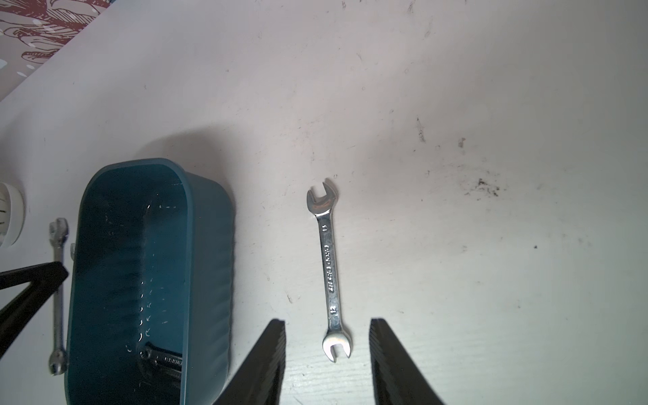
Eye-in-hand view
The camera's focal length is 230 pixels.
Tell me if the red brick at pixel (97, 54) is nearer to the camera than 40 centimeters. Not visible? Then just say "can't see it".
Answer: can't see it
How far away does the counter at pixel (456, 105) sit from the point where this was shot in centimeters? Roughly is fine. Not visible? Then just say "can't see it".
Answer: 19 centimeters.
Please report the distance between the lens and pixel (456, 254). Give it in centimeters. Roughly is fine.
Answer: 18 centimeters.
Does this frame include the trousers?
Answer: No.
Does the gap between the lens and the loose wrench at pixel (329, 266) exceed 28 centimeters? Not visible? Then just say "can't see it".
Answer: No.
